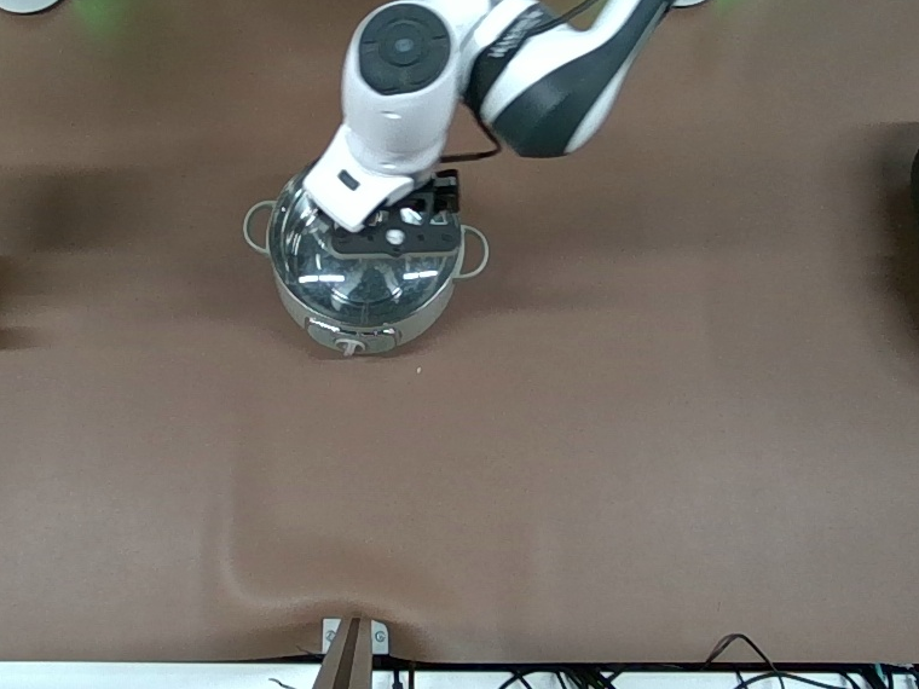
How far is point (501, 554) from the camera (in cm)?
98.4
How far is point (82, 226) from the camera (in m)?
1.150
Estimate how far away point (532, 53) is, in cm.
58.7
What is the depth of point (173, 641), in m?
0.960
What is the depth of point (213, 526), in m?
1.004
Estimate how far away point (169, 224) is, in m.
1.153
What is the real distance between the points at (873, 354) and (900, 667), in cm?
37.8
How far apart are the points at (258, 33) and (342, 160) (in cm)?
64.5
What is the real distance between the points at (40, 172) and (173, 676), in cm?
71.2
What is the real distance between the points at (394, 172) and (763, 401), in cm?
68.1
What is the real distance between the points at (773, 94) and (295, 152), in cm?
72.7
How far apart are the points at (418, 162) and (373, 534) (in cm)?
54.4
